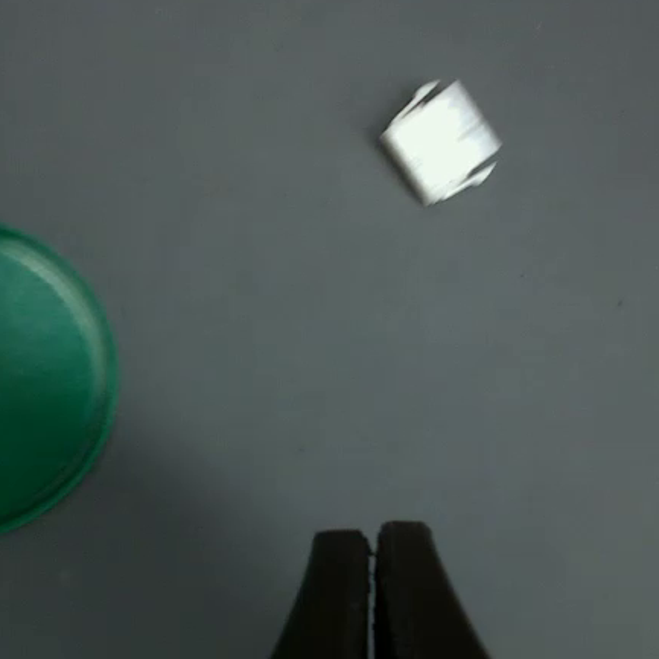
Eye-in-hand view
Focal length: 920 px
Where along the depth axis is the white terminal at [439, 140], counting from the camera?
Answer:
262mm
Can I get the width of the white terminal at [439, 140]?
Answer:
28mm
